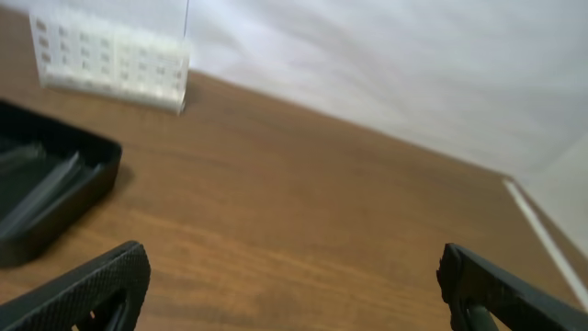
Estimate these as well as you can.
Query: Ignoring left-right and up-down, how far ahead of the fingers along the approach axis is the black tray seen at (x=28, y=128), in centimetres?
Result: 20.8cm
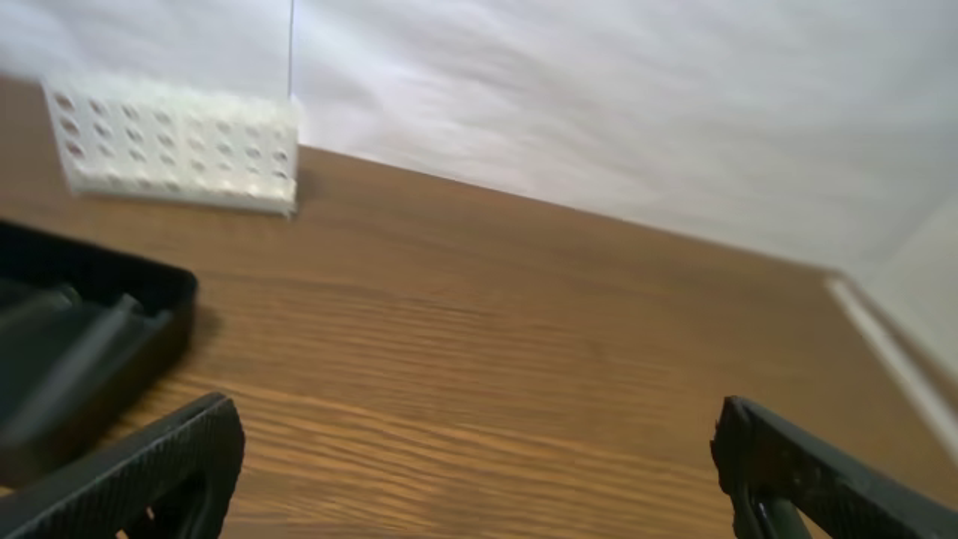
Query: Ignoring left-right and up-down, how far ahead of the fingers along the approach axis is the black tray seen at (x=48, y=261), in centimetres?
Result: 20.3cm
